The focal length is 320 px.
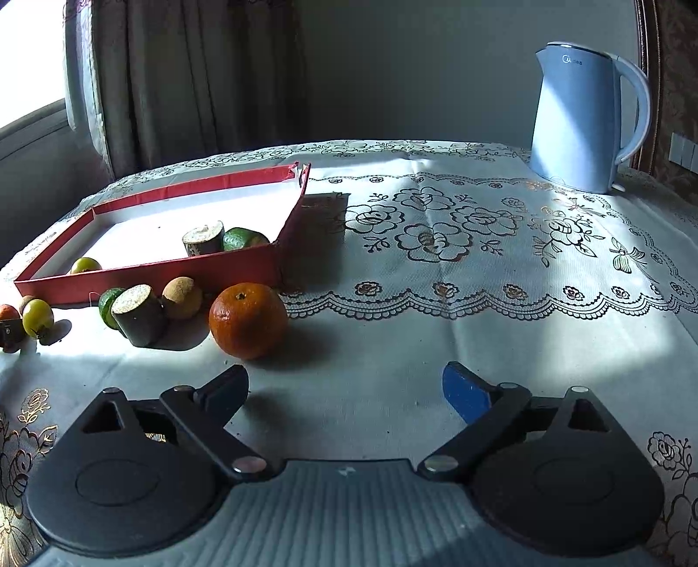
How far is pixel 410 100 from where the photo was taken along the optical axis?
1052 mm

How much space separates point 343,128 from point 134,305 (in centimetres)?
122.6

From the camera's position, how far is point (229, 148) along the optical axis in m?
0.928

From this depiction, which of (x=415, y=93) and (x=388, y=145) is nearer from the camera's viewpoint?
(x=388, y=145)

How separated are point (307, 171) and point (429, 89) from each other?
0.978 meters

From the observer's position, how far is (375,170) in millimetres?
430

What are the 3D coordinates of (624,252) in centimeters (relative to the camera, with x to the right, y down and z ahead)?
(28.1, -3.9, 23.8)

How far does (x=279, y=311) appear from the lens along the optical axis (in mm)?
169

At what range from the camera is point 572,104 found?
0.329 m

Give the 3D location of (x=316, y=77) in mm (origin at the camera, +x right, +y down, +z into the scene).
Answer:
(-117, -856, 1108)

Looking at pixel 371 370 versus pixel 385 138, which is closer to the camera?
pixel 371 370

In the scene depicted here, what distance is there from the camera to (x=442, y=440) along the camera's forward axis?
0.418 ft

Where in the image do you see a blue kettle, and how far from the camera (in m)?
(580, 117), 0.329 m

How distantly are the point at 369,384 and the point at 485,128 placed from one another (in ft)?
3.881

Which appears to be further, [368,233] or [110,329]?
[368,233]

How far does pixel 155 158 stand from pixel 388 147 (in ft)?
1.977

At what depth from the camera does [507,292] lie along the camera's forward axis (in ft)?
0.676

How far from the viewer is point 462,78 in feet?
3.082
